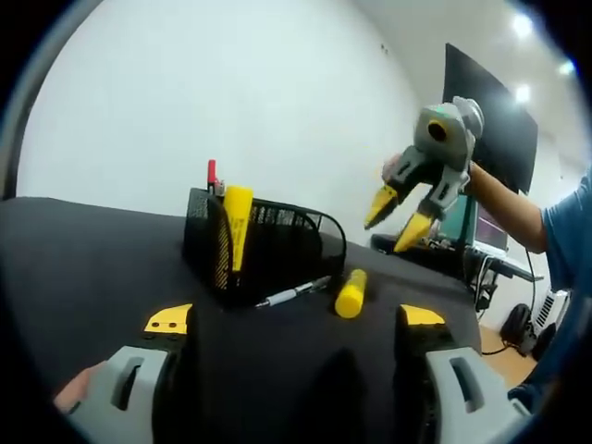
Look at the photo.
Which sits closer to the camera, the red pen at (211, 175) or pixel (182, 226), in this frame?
It's the red pen at (211, 175).
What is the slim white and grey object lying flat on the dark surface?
It is a pen.
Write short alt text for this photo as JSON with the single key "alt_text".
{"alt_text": "A black mesh organizer and yellow items on a dark table, with a person holding a yellow-tipped gripper on the right."}
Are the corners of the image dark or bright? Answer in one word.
Dark
